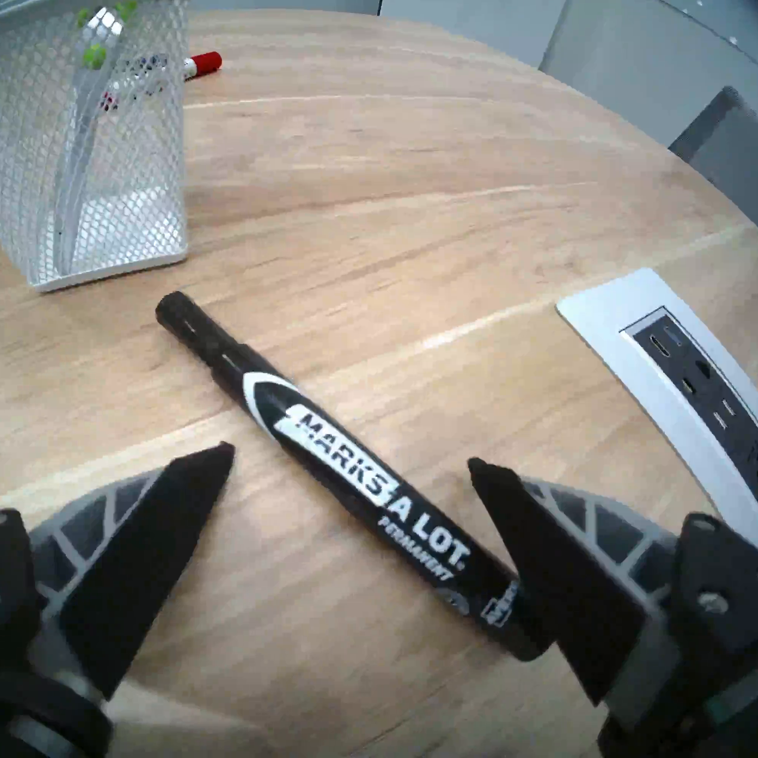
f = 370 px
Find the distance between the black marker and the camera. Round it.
~9 centimetres

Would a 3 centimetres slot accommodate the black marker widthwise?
yes

